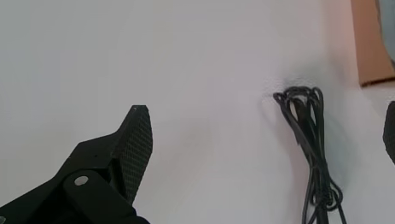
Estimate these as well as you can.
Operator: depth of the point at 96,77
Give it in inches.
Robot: It's 10.3 inches away.
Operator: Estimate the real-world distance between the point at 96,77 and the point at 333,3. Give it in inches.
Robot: The distance is about 7.9 inches.
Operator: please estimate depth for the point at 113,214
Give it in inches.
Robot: Its depth is about 3.5 inches.
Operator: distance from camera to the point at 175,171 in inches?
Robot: 10.6 inches or so.
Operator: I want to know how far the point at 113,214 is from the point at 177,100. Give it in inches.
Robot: The distance is about 7.3 inches.
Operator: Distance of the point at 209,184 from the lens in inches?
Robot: About 10.7 inches.
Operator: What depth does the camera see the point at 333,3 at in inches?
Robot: About 12.0 inches.
